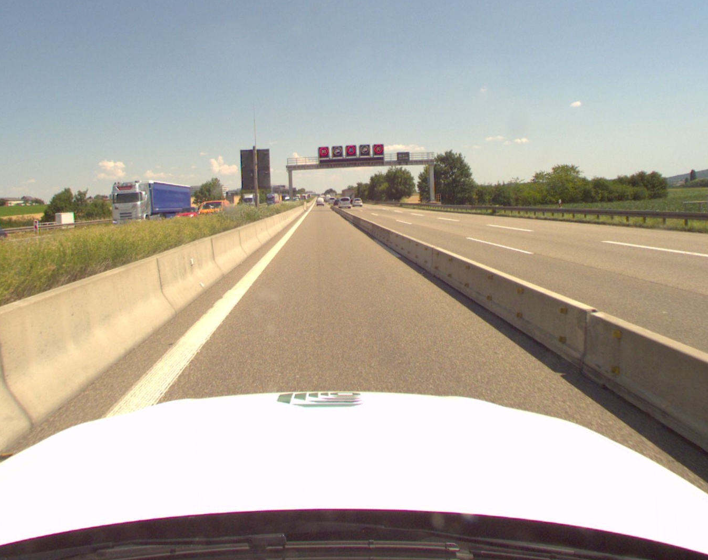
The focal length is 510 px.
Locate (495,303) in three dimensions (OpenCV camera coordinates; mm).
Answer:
(1820, 273, 7013)

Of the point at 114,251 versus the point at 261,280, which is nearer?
the point at 114,251

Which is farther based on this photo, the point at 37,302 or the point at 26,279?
the point at 26,279

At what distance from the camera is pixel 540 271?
35.8 ft

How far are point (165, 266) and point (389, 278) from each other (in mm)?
4468

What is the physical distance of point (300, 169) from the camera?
70.2 m

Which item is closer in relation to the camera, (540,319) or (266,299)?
(540,319)

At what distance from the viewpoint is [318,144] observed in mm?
68879

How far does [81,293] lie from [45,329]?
65 centimetres

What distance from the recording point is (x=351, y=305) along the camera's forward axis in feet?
25.0

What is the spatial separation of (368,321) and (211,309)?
91.8 inches

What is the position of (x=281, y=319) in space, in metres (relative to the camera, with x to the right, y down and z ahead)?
(-0.96, 0.49, 6.72)

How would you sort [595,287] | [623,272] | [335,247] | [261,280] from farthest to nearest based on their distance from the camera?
[335,247] → [623,272] → [261,280] → [595,287]

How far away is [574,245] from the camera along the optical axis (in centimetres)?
1659

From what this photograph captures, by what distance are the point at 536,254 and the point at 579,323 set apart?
9.77 metres

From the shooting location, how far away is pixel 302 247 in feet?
56.2

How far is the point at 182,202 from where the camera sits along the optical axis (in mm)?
51742

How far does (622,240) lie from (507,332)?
560 inches

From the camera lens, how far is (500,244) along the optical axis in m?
17.5

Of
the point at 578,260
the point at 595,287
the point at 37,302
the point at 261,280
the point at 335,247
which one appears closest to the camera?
the point at 37,302

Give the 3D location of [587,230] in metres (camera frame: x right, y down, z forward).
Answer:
(10.00, -2.19, 22.98)

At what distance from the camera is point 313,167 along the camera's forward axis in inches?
2764

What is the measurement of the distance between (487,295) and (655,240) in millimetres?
13572
